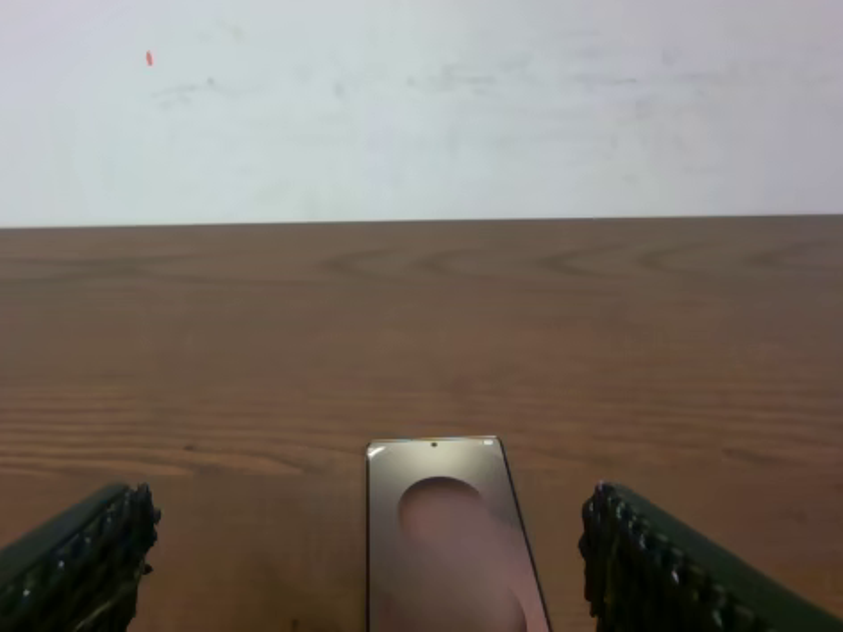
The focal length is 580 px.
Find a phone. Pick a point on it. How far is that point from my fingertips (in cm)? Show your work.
Where the fingertips would meet: pixel (363, 516), depth: about 9.5 cm
Phone: pixel (454, 581), depth: about 27.0 cm
Forward = object depth - fingertip depth = 27.0 - 9.5 = 17.5 cm
Right of the fingertips: about 4.1 cm
Down from the fingertips: about 9.2 cm
Total distance = sqrt(forward^2 + right^2 + down^2) = sqrt(17.5^2 + 4.1^2 + 9.2^2) = 20.2 cm
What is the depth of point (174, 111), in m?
0.574
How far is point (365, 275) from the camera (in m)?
0.527
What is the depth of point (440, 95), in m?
0.566
